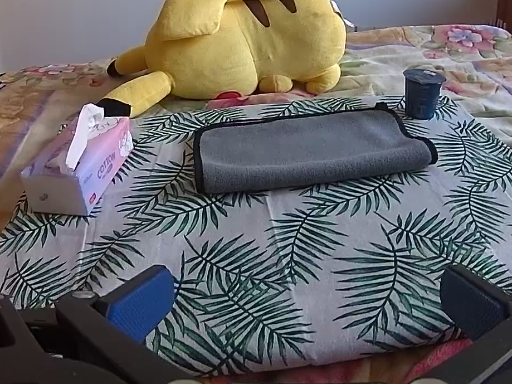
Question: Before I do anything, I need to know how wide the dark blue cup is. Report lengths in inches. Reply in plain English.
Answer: I'd put it at 2.2 inches.

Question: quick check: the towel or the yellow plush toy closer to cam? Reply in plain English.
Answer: Should be the towel.

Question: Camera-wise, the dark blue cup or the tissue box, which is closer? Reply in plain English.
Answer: The nearer one is the tissue box.

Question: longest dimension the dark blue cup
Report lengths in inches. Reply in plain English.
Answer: around 3.2 inches

